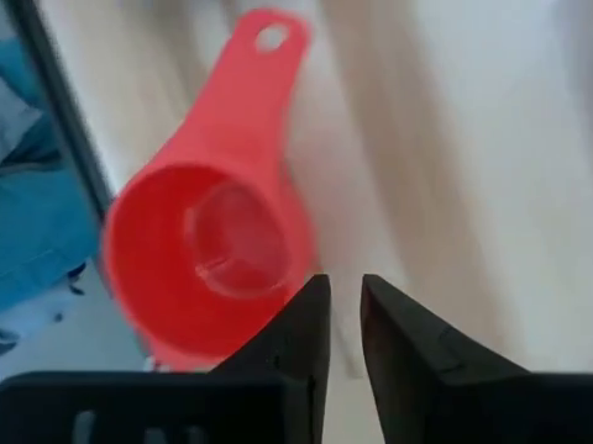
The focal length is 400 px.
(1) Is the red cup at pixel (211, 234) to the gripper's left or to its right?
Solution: The red cup at pixel (211, 234)? left.
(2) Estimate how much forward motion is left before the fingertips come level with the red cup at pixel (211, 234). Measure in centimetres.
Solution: Approximately 9.8 centimetres.
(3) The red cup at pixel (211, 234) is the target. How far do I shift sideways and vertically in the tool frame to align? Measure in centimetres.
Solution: You'd move 6.1 centimetres left and 2.3 centimetres down.
